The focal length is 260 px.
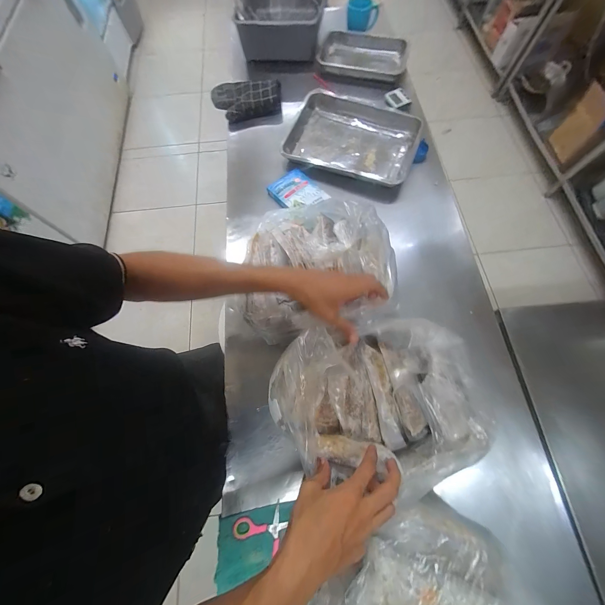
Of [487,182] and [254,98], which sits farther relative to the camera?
[487,182]

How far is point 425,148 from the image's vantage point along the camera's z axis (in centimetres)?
80.1

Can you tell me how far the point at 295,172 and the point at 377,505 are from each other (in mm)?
779

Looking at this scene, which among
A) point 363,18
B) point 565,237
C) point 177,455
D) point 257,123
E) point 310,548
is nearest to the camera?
point 310,548

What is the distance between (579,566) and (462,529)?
431 millimetres

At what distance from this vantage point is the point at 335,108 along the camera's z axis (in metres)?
0.863

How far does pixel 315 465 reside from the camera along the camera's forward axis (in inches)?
14.68

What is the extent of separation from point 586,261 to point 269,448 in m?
2.308

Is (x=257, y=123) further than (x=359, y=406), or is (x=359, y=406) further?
(x=257, y=123)

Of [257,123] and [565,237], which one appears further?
[565,237]

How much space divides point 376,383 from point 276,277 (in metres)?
0.247

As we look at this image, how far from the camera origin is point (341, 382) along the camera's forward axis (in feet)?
1.465

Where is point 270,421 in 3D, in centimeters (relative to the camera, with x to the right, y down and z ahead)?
(-7.0, 26.3, 56.8)

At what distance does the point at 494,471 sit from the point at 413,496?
0.481 meters

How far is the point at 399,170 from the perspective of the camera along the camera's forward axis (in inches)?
30.33

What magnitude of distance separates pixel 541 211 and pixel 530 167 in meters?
0.347

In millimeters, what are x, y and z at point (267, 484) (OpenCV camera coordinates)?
(-71, 370, 521)

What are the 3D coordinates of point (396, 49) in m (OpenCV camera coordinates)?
(0.352, -0.951, 0.966)

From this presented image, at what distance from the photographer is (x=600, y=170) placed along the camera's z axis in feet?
5.487

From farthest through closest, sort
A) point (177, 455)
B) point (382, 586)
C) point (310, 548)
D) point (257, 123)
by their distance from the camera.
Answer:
point (257, 123), point (177, 455), point (382, 586), point (310, 548)

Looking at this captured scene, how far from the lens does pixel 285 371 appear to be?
43.6cm

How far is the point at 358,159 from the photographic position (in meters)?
0.811

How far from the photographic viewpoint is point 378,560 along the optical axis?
30.2 cm
